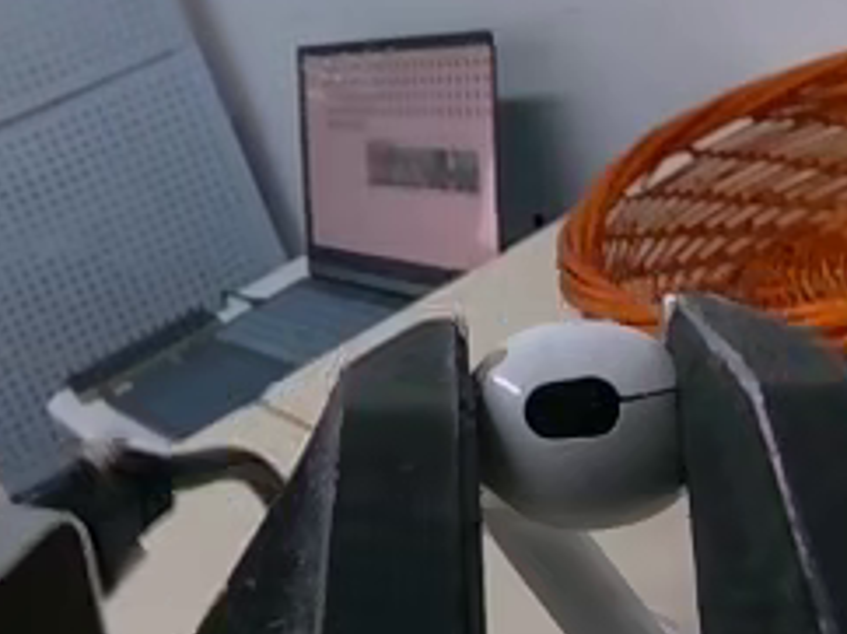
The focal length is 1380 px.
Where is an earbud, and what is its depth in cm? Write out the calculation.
Pixel: (579, 397)
Edge pixels: (572, 322), (586, 525)
Apparent span = sqrt((586 - 572)^2 + (525 - 322)^2) = 203 px
True span ≈ 1.5 cm
Depth = focal length * true span / apparent span = 1380 * 1.5 / 203 = 10.2 cm
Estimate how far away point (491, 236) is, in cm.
101.7
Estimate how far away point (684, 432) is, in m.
0.09
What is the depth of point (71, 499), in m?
0.20
